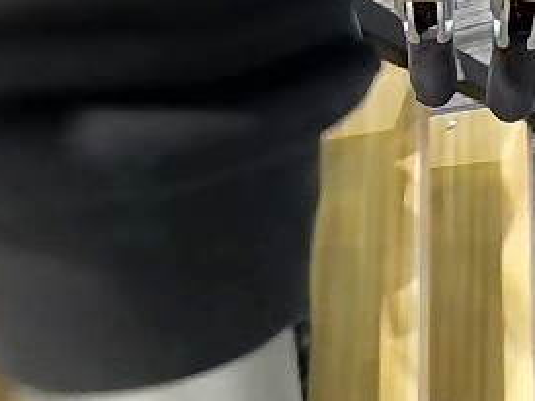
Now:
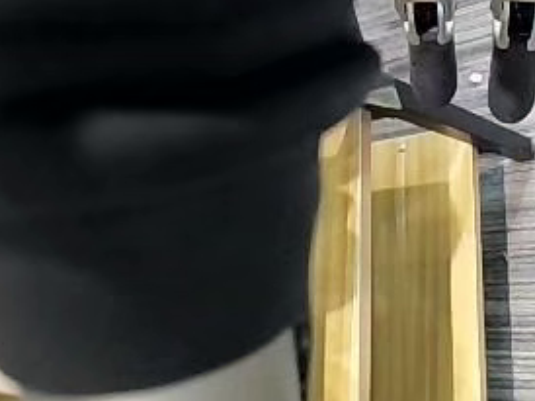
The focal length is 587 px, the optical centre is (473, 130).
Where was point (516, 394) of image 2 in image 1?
out of view
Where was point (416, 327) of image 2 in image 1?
[466, 312]
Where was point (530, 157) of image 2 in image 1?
out of view
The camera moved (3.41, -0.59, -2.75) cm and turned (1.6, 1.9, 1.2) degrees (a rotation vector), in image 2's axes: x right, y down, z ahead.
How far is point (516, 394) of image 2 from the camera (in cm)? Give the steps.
Match in image 1: out of view, so can't triangulate
Estimated depth: about 61.6 cm
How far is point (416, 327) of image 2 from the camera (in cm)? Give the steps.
Match in image 1: (466, 312)
Lens distortion: small
Corrected for the turn = (466, 312) rotated by (-1.6, -1.9, -1.2) degrees = (450, 331)
Shift in x = 450 - 416 = 34 px
Pixels from centre = 450 - 473 = -23 px
Depth = (focal length * move right - pixels from centre * move ahead) / shift = (587 * 3.41 - (-23) * (-2.75)) / 34 = (2001.67 - 63.25) / 34 = 1938.42 / 34 = 57.0 cm
